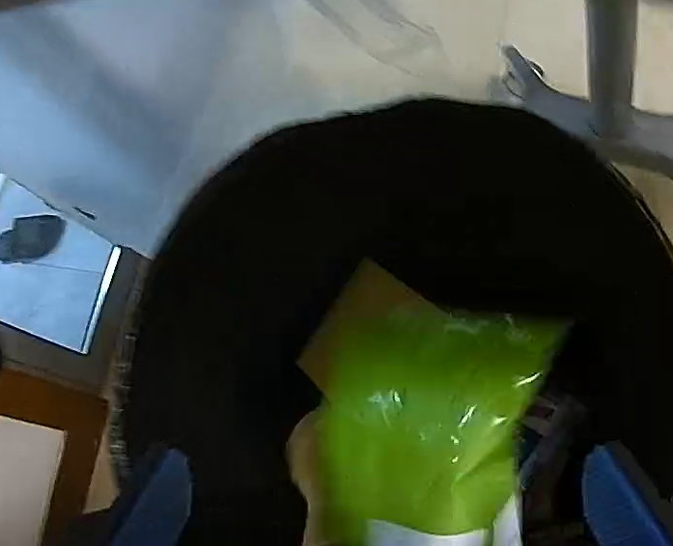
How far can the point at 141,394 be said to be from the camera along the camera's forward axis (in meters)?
0.248

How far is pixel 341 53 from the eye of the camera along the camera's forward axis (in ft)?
3.861

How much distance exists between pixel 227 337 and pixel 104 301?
2.948 ft

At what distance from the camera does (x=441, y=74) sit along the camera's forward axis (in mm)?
1086

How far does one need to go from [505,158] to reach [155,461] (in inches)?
7.69

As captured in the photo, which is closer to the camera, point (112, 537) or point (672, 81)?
point (112, 537)

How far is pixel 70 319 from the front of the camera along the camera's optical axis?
1090 millimetres

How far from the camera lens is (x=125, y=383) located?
9.47 inches

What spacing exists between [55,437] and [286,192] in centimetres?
90.4

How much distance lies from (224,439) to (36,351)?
802 mm

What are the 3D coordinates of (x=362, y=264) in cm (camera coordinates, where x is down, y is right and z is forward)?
(-0.4, 1.4, 32.5)

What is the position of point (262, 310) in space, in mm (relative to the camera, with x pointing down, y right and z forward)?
(19, -39, 307)

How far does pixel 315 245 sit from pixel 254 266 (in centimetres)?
3.4

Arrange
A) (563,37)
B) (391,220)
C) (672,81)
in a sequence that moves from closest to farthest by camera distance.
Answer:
(391,220) < (672,81) < (563,37)

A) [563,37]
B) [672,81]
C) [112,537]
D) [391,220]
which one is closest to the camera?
[112,537]

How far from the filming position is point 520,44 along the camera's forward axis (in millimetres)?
1052

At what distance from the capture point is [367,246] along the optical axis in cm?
31.8

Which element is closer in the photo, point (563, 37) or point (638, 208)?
point (638, 208)

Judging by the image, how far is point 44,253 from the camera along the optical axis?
1.105 metres

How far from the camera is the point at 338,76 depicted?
115.6 cm

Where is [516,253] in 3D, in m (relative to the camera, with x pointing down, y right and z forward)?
(-0.011, 0.090, 0.291)

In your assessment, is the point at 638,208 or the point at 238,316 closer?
the point at 638,208

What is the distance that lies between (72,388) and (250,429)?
0.841m
